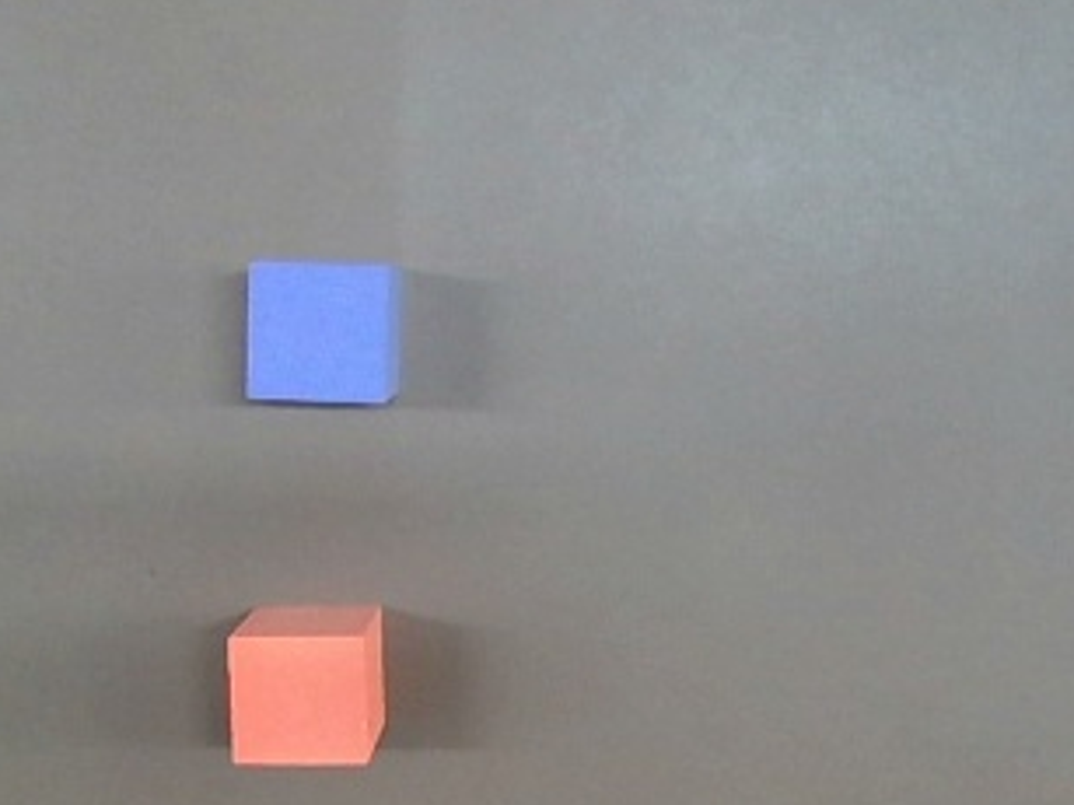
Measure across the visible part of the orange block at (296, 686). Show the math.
Physical size ≈ 6.7 cm
Edge pixels: (232, 686), (383, 686)
Size in the image = 383 - 232 = 151 px
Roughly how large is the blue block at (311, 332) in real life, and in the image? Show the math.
Physical size ≈ 6.4 cm
Edge pixels: (251, 330), (398, 335)
Size in the image = √((398 - 251)² + (335 - 330)²) = 147 px
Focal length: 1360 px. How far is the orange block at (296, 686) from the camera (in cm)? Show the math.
Depth = focal length · physical size / size in the image = 1360 · 6.7 / 151 = 60.3 cm
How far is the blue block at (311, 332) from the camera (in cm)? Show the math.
Depth = focal length · physical size / size in the image = 1360 · 6.4 / 147 = 59.2 cm
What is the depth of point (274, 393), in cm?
59.3
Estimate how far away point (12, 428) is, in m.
0.66
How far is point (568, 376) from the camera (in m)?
0.65
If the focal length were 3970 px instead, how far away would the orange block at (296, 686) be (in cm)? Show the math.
Depth = focal length · physical size / size in the image = 3970 · 6.7 / 151 = 176.2 cm
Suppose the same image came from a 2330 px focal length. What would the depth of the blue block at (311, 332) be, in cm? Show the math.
Depth = focal length · physical size / size in the image = 2330 · 6.4 / 147 = 101.4 cm
